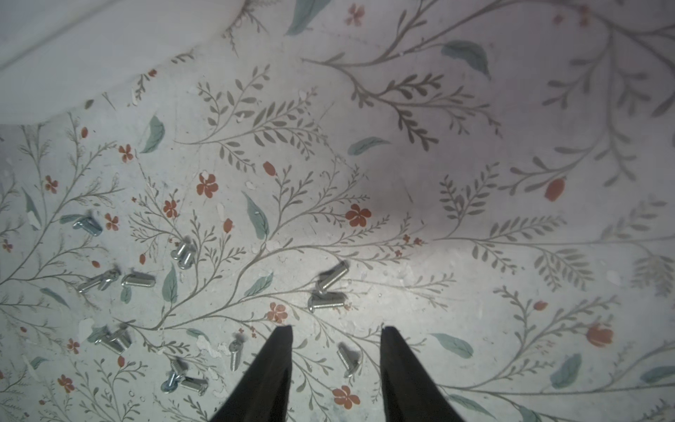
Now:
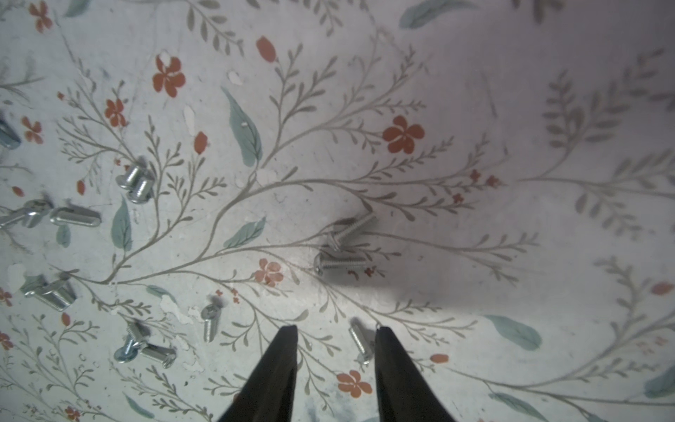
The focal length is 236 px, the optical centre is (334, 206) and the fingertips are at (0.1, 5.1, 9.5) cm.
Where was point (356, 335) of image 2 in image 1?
[342, 356]
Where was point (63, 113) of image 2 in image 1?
[134, 210]
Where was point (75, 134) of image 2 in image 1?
[142, 223]
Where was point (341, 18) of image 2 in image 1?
[313, 150]
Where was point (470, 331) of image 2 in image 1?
[423, 346]
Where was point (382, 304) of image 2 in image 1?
[359, 331]
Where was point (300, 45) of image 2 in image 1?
[290, 166]
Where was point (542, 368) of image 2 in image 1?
[478, 371]
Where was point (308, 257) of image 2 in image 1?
[304, 299]
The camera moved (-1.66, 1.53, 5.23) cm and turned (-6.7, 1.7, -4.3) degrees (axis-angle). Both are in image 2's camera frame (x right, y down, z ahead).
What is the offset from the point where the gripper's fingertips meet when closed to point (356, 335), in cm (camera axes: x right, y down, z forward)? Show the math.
Match in image 1: (342, 356)
Lens distortion: small
Without the rotation = (342, 356) rotated by (6.7, -1.7, 4.3) degrees = (325, 320)
Shift in x = 325 − 356 = -31 px
Pixels from centre = 325 − 334 = -9 px
Depth = (focal length × move right − pixels from centre × move ahead) / shift = (236 × (-1.66) − (-9) × 5.23) / (-31) = (-391.76 − (-47.07)) / (-31) = -344.69 / (-31) = 11.1 cm
Right of the camera ≈ 1.0 cm
Down from the camera ≈ 5.7 cm
Offset = (right, down, depth) − fingertips = (1.0, 5.7, 11.1) − (0.1, 5.1, 9.5) = (0.9, 0.6, 1.6) cm
Between the fingers? maybe
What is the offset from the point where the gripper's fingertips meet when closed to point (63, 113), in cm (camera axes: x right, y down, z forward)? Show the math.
Match in image 1: (134, 210)
Lens distortion: small
Without the rotation = (134, 210) rotated by (6.7, -1.7, 4.3) degrees = (121, 166)
Shift in x = 121 − 63 = 58 px
Pixels from centre = 121 − 334 = -213 px
Depth = (focal length × move right − pixels from centre × move ahead) / shift = (236 × (-1.66) − (-213) × 5.23) / 58 = (-391.76 − (-1113.99)) / 58 = 722.23 / 58 = 12.5 cm
Right of the camera ≈ -14.4 cm
Down from the camera ≈ -4.5 cm
Offset = (right, down, depth) − fingertips = (-14.4, -4.5, 12.5) − (0.1, 5.1, 9.5) = (-14.5, -9.6, 3.0) cm
Between the fingers? no
